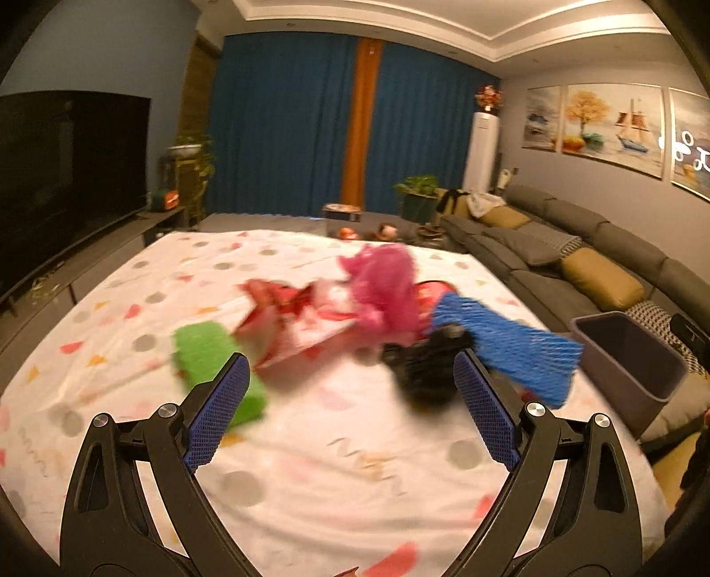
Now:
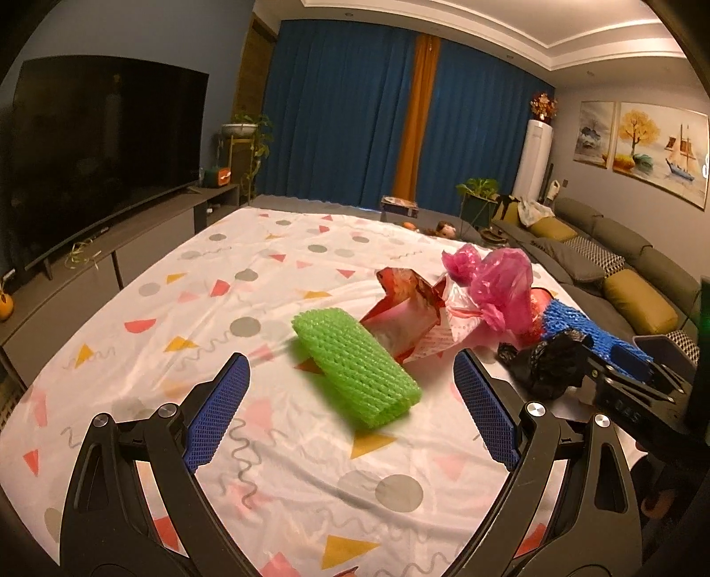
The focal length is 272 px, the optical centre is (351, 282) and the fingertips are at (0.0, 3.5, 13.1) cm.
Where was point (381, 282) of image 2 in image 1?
[250, 294]
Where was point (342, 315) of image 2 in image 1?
[218, 327]
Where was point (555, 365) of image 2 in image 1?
[432, 365]
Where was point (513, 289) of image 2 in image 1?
[395, 286]
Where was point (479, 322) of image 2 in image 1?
[351, 323]
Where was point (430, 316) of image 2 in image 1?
[279, 322]
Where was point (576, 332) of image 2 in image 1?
[454, 327]
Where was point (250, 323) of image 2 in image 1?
[148, 339]
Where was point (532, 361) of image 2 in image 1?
[407, 362]
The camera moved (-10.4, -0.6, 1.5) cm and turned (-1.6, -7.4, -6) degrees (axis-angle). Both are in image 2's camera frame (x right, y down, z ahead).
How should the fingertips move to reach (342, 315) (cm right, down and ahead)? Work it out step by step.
In image 1: (218, 327)
Lens distortion: too large to triangulate
Estimated depth ≈ 25.8 cm
Right of the camera = (x - centre x) × depth / focal length = (342 - 351) × 25.8 / 272 = -0.9 cm
Down from the camera = (y - centre y) × depth / focal length = (315 - 282) × 25.8 / 272 = 3.1 cm
From the fingertips = (right, down, depth) - fingertips = (-0.9, 3.1, 25.8) - (0.0, 3.5, 13.1) = (-0.9, -0.4, 12.7) cm
Between the fingers? no
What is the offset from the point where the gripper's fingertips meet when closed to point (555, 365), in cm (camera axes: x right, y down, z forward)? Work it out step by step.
In image 1: (432, 365)
Lens distortion: too large to triangulate
Estimated depth ≈ 19.5 cm
Right of the camera ≈ 19.4 cm
Down from the camera ≈ 7.9 cm
From the fingertips = (right, down, depth) - fingertips = (19.4, 7.9, 19.5) - (0.0, 3.5, 13.1) = (19.4, 4.4, 6.4) cm
Between the fingers? no
